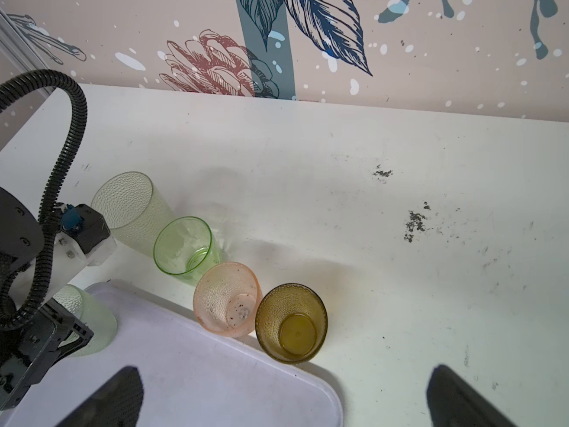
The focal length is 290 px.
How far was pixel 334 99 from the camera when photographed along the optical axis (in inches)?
22.18

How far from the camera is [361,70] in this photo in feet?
1.664

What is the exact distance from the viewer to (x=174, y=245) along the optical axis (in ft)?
1.273

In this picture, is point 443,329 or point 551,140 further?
point 551,140

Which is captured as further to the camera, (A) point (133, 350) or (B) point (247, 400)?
(A) point (133, 350)

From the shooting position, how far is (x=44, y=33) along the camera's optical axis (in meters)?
0.634

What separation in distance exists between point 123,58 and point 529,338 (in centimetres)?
82.0

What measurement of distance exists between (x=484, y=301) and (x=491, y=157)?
8.46 inches

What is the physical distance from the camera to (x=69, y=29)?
1.986 feet

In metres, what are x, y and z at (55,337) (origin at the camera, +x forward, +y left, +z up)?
(0.229, 0.179, -0.090)

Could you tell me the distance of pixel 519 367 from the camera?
313 mm

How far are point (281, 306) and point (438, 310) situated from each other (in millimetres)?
190

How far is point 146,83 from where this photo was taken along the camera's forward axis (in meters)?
0.664

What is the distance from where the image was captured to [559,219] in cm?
38.5

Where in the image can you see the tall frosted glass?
(132, 214)

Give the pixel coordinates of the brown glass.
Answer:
(291,321)

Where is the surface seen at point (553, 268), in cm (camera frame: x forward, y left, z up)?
(35.6, -32.9, -6.3)

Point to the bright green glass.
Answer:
(186, 248)

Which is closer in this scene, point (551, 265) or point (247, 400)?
point (247, 400)

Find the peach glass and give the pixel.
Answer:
(228, 300)

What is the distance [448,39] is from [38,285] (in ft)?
1.829
